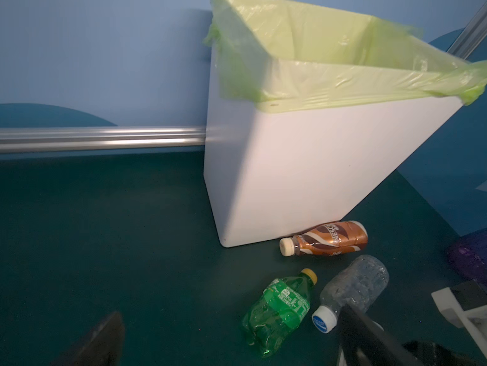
**Which is the smaller object in reality, the green bottle at pixel 274,316 or the green-printed label at pixel 282,298?**
green-printed label

**Up or down in the image: which way must the brown bottle at pixel 339,237 move to reach the green-printed label at pixel 282,298?**
down

**Ignoring left and right, is the green bottle at pixel 274,316 up or down from the brown bottle at pixel 339,237 in the picture?**
down

**For the green-printed label at pixel 282,298 to reach the location of the yellow cap at pixel 307,272, what distances along the camera's left/right, up/down and forward/back are needed? Measure in centimeters. Use signs: + is right and down and forward.**
5.6, -2.2, 4.4

